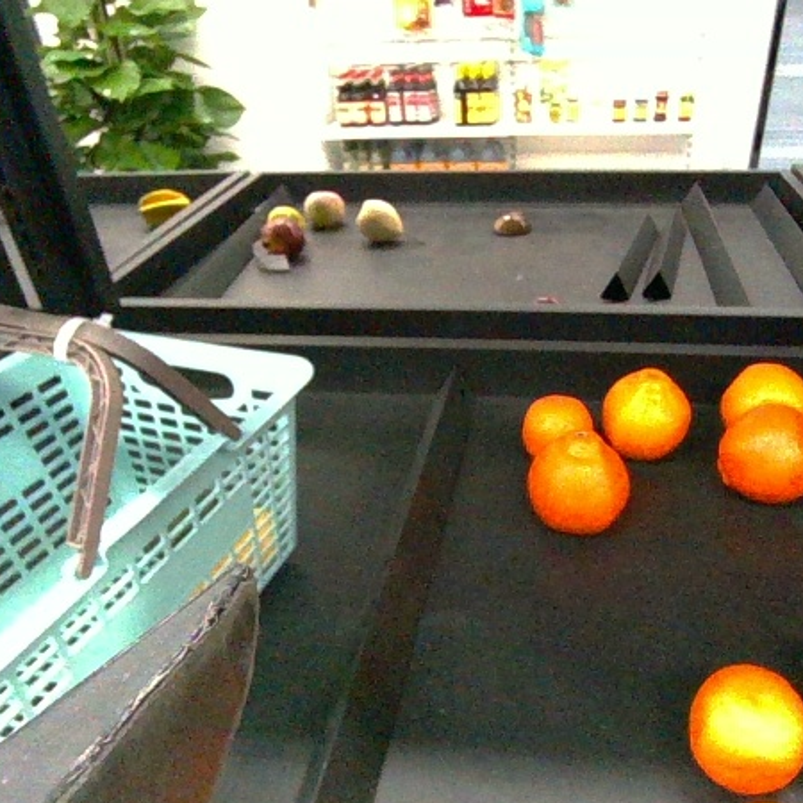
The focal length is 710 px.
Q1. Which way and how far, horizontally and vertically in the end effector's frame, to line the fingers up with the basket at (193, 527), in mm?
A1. The gripper should go 213mm left and 229mm down.

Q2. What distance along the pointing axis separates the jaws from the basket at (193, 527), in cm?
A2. It's 31.4cm.

